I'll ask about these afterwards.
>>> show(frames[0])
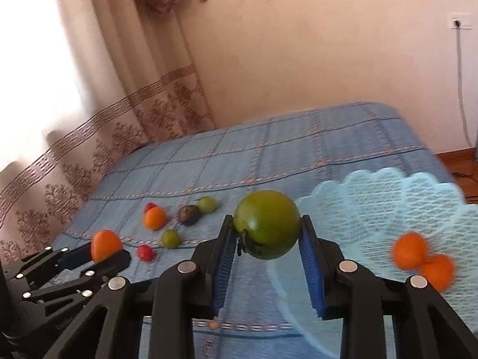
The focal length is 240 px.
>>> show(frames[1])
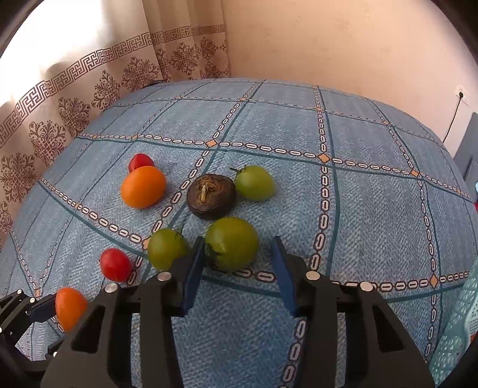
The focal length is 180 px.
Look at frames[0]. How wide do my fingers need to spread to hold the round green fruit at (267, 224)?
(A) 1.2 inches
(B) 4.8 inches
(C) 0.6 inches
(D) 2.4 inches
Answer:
A
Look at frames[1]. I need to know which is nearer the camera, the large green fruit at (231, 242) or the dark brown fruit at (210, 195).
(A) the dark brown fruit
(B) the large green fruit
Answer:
B
